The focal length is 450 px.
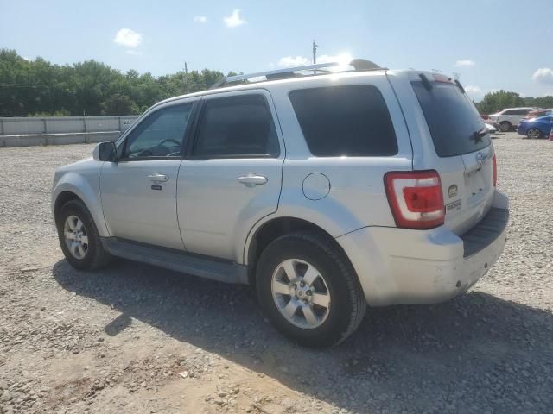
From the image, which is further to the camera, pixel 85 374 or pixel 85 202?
pixel 85 202

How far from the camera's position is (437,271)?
279 cm

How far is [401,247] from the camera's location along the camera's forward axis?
9.31ft

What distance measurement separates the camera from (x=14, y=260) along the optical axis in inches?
220

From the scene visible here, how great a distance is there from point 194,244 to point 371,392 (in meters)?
1.89

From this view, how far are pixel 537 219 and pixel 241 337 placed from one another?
5.23 meters

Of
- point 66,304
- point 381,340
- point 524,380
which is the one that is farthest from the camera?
point 66,304

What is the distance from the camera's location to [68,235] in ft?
16.8

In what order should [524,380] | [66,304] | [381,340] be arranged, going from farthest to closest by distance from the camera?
[66,304] > [381,340] > [524,380]

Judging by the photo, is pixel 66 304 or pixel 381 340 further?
pixel 66 304

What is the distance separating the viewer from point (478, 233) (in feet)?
11.1

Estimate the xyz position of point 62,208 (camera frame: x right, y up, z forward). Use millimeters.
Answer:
(-2400, -15, 5105)

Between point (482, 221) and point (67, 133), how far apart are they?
1243 inches

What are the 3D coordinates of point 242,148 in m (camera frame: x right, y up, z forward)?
(-0.27, 0.47, 3.64)

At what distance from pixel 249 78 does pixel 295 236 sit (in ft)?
5.40

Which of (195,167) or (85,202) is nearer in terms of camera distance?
(195,167)

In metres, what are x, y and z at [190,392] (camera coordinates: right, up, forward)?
(-0.54, -1.18, 2.88)

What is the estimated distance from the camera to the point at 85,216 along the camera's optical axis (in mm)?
4875

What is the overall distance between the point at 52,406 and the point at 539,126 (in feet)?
87.6

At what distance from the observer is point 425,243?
9.14 feet

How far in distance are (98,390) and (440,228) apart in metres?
2.43

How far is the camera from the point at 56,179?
5.22 m

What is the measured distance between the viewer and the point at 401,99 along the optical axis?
9.68 feet
